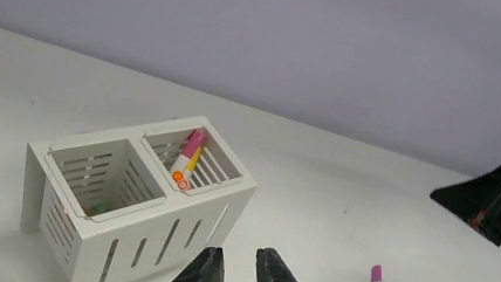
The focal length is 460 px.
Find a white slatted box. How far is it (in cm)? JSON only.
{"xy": [114, 217], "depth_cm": 37.1}
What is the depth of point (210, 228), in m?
0.482
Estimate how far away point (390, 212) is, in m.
0.757
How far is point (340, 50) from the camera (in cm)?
74.3
